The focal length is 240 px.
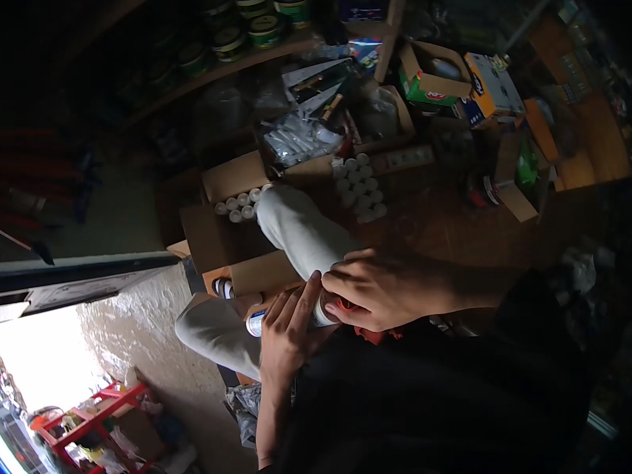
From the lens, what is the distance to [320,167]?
33.82 inches

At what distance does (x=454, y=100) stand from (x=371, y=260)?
0.96 m

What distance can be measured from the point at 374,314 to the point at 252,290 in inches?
26.59

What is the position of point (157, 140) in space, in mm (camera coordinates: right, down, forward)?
(-563, -354, 689)

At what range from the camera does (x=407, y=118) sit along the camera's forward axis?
827 mm

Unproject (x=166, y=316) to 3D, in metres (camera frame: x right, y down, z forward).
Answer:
(-0.816, 0.438, 1.098)

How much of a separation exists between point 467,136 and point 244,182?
1.00 meters

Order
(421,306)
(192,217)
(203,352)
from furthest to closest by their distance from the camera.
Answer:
1. (192,217)
2. (203,352)
3. (421,306)

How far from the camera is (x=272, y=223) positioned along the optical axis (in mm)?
585

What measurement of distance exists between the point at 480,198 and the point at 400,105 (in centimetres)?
53.7

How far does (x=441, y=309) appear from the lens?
21.7cm

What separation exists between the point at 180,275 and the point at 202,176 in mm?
583

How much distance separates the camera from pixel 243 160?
827 millimetres

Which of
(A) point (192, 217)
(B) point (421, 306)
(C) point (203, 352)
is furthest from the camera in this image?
(A) point (192, 217)

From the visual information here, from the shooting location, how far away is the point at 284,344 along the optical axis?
0.27 m

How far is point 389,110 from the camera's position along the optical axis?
88.3 cm

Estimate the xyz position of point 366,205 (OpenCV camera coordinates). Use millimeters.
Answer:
(183, -115, 863)

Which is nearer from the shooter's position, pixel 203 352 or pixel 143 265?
pixel 203 352

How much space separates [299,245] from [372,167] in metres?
0.53

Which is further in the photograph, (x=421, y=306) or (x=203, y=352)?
(x=203, y=352)

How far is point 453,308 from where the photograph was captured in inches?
8.48

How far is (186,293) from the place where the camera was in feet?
3.63
